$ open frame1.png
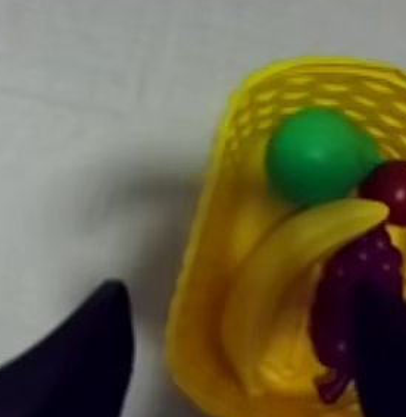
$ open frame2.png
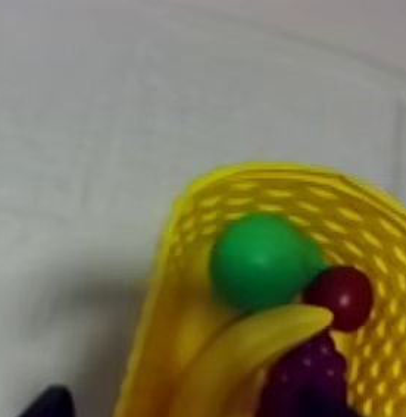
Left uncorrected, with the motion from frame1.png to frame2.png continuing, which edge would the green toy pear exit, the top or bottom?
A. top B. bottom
B. bottom
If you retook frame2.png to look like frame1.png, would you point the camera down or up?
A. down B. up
A. down
